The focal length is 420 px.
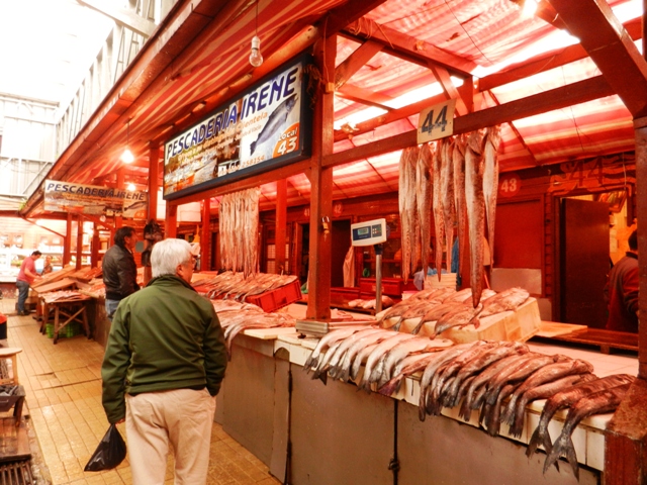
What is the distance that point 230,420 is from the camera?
5531 mm

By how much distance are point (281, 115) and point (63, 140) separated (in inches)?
661

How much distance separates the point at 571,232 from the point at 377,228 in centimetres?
538

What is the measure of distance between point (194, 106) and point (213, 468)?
216 inches

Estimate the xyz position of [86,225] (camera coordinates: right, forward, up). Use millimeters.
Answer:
(-12985, 23141, 914)

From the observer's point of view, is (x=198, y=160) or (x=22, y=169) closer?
(x=198, y=160)

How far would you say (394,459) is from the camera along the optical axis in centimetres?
324

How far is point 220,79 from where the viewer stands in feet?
18.1

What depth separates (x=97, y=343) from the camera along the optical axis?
11.4m

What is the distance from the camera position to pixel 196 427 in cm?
322

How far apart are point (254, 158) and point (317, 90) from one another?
52.4 inches

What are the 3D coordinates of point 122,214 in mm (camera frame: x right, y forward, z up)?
(-5091, 10719, 705)

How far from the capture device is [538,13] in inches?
145

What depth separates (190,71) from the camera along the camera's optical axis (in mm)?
4902

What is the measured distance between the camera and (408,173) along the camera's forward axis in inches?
143

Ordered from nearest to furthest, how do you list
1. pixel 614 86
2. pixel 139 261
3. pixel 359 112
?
pixel 614 86 < pixel 359 112 < pixel 139 261

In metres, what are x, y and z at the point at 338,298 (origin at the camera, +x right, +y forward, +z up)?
(0.36, 10.48, -1.39)

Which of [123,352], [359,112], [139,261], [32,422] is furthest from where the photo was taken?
[139,261]

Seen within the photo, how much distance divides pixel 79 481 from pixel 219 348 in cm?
260

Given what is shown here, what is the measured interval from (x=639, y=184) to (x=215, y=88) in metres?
5.21

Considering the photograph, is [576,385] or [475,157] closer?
[576,385]

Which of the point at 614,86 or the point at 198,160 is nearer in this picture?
the point at 614,86

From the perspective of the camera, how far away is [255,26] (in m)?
3.88
